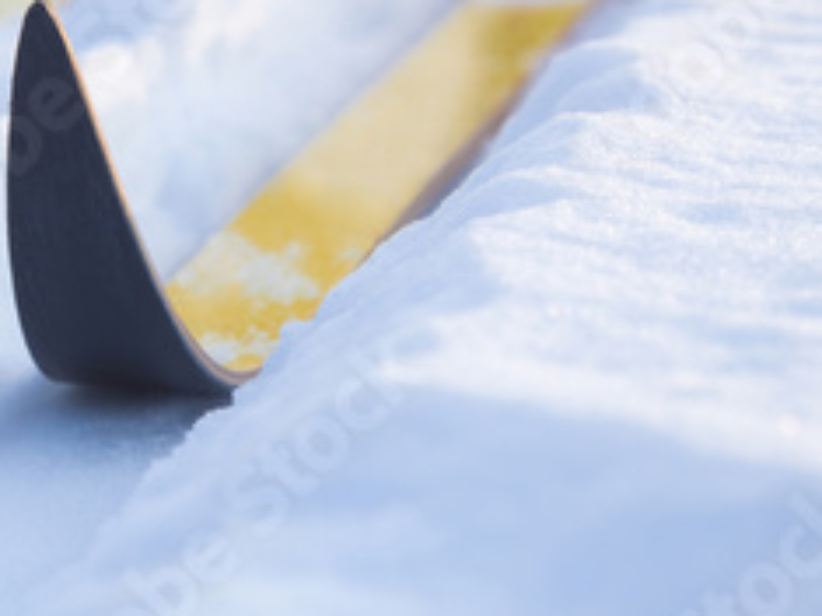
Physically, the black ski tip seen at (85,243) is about 123 mm in length.
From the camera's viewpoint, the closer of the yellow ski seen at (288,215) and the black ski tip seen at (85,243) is the black ski tip.
